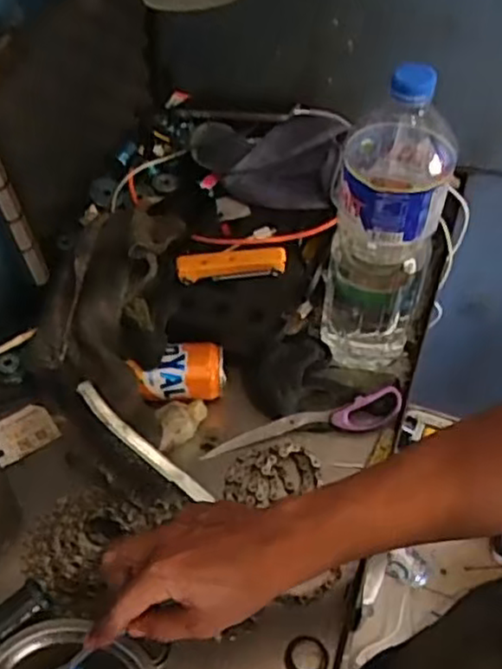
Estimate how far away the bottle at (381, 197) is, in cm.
60.4
